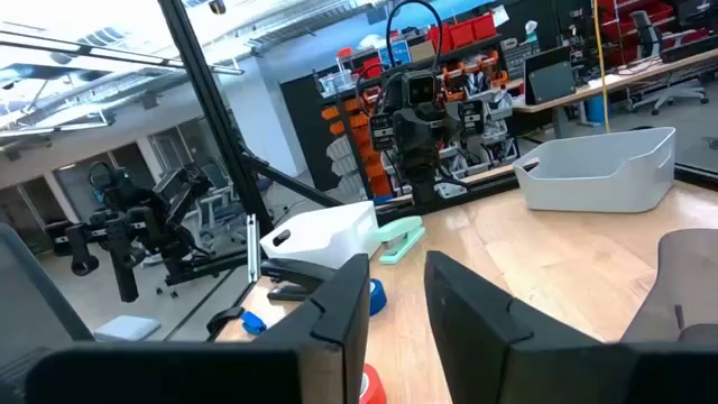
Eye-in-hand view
Is the point at column 108, row 301 nearer than 8.1 feet to the camera or not? Write 1 for yes and 0 for no.
0

Work out how far the point at column 698, row 274 is from the camera's viewpoint. [feet]
0.9 feet

Please report the distance between the lens and the point at column 610, row 77. [feet]
7.1 feet

